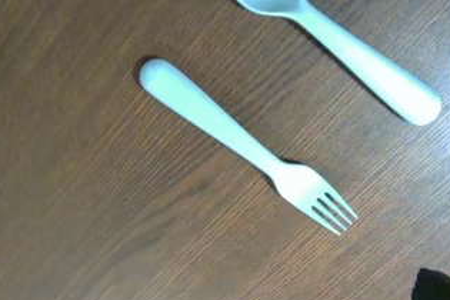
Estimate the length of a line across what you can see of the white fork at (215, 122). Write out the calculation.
True size ≈ 16.8 cm
Edges: (141, 67), (350, 222)
Size in the image = √((350 - 141)² + (222 - 67)²) = 260 px
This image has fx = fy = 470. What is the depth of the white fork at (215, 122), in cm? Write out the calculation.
Distance = focal length · true size / size in the image = 470 · 16.8 / 260 = 30.4 cm
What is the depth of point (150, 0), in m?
0.28
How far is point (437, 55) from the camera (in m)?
0.27
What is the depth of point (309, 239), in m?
0.31
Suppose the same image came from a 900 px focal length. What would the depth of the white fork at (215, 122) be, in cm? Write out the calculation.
Distance = focal length · true size / size in the image = 900 · 16.8 / 260 = 58.2 cm
